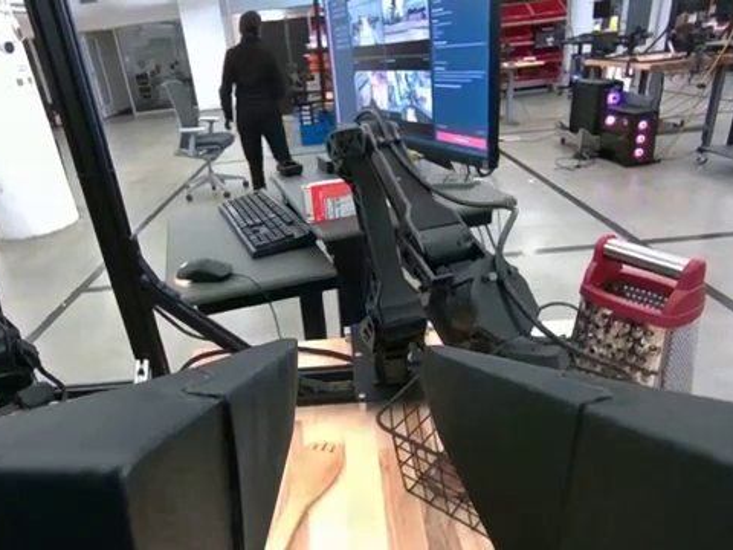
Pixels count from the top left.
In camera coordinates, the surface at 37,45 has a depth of fifty-three centimetres.
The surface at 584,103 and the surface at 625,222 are two hundred three centimetres apart.
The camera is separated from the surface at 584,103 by five hundred twenty-seven centimetres.
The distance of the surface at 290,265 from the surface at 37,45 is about sixty-four centimetres.
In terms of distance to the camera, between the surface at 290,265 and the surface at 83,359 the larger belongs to the surface at 83,359.
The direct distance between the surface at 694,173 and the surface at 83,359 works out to five hundred fourteen centimetres.
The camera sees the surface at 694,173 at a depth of four hundred seventy-three centimetres.
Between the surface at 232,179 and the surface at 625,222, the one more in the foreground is the surface at 625,222.
